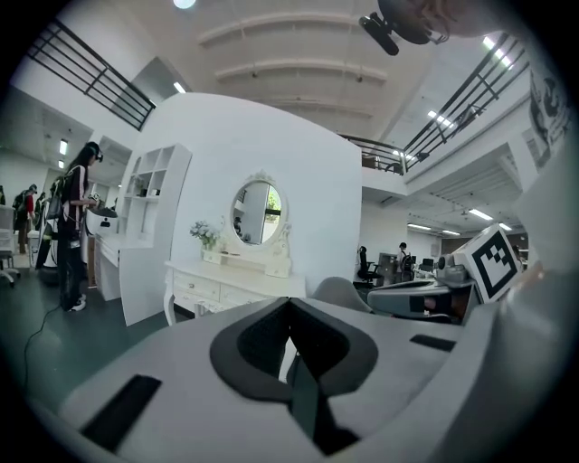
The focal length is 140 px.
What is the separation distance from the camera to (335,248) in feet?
3.60

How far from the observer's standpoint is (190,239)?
46.44 inches

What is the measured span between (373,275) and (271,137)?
400.0 centimetres

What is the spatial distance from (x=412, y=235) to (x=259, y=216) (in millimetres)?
5133

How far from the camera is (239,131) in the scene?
1207 millimetres

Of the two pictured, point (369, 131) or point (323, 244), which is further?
point (369, 131)

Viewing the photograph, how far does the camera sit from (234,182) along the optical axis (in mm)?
1169

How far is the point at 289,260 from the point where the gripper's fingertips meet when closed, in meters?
0.98

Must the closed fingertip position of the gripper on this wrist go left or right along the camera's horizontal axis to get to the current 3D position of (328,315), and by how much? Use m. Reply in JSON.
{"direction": "right", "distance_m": 0.018}

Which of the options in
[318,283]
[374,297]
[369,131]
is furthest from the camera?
[369,131]

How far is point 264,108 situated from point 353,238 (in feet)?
5.50

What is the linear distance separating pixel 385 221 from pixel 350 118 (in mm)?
3813

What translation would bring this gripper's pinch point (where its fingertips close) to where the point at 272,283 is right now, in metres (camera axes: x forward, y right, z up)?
(0.704, -0.104, -0.265)

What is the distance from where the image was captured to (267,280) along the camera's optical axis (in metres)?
0.84

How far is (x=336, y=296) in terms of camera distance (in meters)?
0.93

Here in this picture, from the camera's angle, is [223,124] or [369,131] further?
[369,131]

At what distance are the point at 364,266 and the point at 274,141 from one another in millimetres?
3727

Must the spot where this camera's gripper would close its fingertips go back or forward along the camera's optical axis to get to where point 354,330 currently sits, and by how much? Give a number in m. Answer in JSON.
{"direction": "back", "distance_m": 0.051}

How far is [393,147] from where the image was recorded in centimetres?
272.1

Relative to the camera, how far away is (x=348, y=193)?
1110 millimetres

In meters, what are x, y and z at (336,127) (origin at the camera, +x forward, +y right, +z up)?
(3.910, 1.696, 3.638)

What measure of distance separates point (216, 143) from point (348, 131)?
15.376 ft

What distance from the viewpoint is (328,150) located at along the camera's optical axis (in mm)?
1135

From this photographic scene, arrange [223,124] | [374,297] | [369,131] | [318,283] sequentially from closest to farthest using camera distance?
[374,297] < [318,283] < [223,124] < [369,131]

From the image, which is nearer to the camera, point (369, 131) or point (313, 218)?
point (313, 218)

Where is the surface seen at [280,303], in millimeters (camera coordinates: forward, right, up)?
(96, -5, -54)

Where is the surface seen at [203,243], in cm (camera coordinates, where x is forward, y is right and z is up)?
(107.6, -74.1, -9.9)
